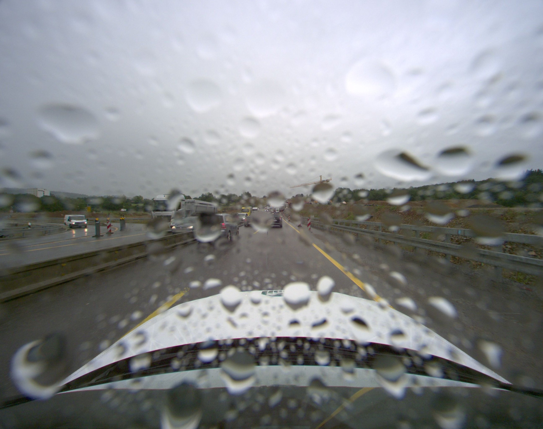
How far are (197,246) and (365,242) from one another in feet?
29.2

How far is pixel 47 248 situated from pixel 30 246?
2114 mm

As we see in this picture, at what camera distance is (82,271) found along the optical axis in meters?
5.12

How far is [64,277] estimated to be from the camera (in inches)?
184

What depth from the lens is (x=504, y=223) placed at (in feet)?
35.1

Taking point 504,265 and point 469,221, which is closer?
point 504,265

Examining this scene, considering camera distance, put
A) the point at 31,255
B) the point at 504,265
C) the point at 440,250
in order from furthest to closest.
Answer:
the point at 31,255, the point at 440,250, the point at 504,265

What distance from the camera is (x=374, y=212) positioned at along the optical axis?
2640 cm

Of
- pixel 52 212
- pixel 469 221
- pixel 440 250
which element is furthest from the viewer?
pixel 52 212

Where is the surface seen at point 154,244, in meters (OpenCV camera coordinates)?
(-4.82, 1.25, 8.12)

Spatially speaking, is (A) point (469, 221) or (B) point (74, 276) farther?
(A) point (469, 221)

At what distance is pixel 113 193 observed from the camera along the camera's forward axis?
18813 mm

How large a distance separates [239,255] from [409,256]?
6.17 meters

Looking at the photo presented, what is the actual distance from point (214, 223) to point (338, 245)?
20.6 feet

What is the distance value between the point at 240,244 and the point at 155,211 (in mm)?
12076

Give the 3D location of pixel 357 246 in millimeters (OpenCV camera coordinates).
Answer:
(3929, 1555, 9758)

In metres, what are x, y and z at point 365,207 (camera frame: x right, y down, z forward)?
(13.76, -0.82, 31.04)

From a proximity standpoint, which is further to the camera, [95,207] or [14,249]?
[95,207]

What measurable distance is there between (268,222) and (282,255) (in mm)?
15637

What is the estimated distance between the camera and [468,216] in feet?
43.3

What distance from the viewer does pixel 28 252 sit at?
363 inches

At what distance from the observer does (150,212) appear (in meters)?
18.3

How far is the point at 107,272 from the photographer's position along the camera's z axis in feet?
18.8
